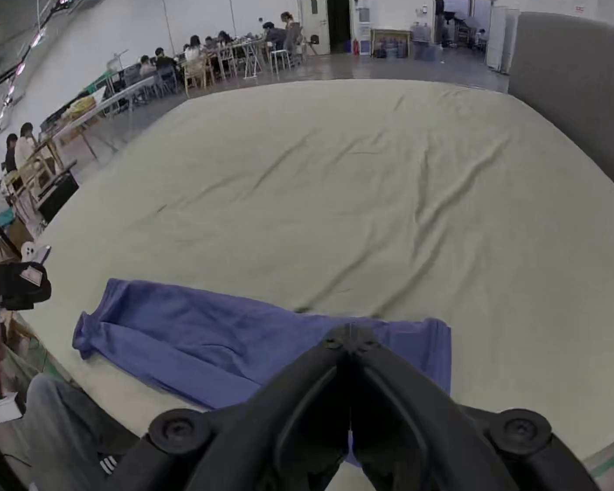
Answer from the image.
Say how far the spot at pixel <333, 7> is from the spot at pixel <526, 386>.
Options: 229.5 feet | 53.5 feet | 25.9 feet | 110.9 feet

25.9 feet

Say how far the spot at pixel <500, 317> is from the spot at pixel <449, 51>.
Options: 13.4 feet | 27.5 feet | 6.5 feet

27.5 feet

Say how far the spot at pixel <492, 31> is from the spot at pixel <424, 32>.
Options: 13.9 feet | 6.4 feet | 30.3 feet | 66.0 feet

6.4 feet

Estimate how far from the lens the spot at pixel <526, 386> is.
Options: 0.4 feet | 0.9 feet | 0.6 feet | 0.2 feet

0.6 feet

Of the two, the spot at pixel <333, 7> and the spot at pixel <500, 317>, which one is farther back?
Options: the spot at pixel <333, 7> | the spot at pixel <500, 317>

the spot at pixel <333, 7>

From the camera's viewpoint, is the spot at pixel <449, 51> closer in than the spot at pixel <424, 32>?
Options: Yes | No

No

